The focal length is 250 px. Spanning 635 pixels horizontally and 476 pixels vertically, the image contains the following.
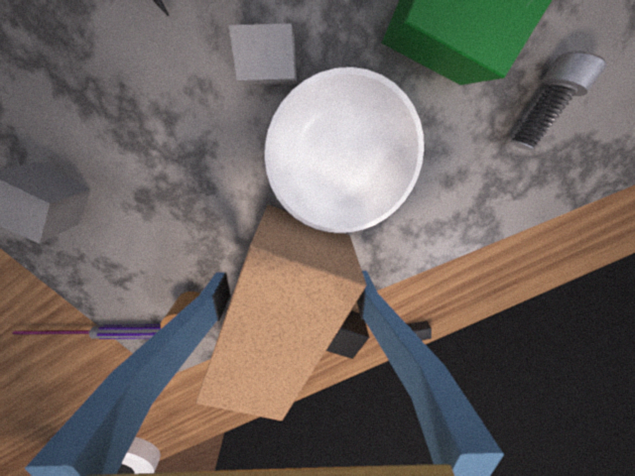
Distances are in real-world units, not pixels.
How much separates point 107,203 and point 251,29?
0.528 ft

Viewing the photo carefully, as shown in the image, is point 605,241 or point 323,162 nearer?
point 323,162

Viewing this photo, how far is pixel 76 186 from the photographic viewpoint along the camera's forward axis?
0.178 meters

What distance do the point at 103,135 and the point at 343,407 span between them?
64.6cm

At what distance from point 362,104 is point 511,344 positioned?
55.6 centimetres

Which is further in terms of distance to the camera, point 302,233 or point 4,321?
point 4,321

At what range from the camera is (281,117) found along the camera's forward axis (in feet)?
0.488

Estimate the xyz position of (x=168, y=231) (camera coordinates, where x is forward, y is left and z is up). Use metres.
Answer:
(0.202, 0.119, 0.005)

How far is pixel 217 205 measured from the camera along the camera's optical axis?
19.4 centimetres

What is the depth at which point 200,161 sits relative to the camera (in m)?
0.179

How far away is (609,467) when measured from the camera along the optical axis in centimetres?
32.3

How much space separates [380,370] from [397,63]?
617 millimetres

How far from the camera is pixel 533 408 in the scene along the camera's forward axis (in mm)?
404

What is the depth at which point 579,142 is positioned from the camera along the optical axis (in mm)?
181

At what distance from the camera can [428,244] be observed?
0.215 m

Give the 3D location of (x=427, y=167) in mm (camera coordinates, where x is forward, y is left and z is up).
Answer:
(186, -80, 52)
